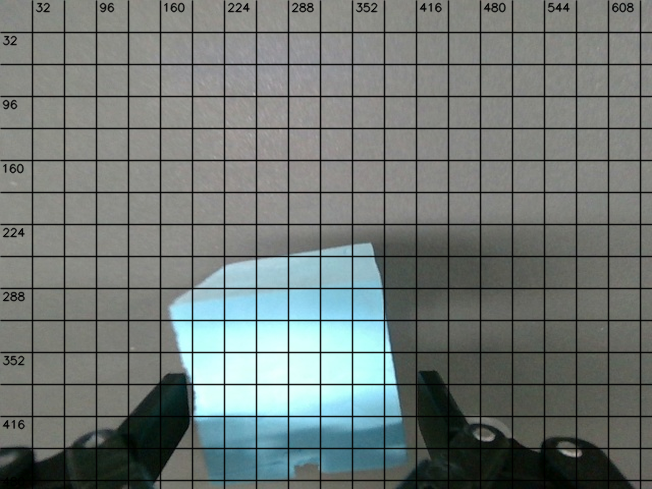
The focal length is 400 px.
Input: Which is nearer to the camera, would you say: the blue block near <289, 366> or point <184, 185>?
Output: The blue block near <289, 366>, I think.
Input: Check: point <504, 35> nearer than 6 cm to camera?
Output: no
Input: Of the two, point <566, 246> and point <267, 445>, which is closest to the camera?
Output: The nearer one is point <267, 445>.
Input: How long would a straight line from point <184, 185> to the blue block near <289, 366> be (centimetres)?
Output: That's roughly 9.6 cm.
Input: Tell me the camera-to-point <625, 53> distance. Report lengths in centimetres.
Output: It's about 15.0 cm away.
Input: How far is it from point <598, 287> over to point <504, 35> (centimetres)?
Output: Roughly 10.9 cm.
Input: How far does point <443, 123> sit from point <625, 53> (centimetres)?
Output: Straight line: 7.3 cm.
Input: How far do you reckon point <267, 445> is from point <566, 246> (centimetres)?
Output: It's about 13.8 cm.
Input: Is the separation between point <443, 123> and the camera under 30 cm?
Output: yes
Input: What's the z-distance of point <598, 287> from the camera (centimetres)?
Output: Its depth is about 16.3 cm.
